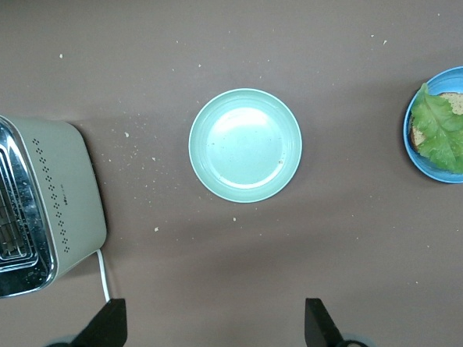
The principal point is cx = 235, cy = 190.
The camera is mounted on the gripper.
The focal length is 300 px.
<question>In the camera frame (x forward, y left, z up), what are the coordinates of the toaster if the origin is placed at the point where the gripper's fingertips meet? Use inches.</question>
<answer>9.3, 9.6, 0.9</answer>
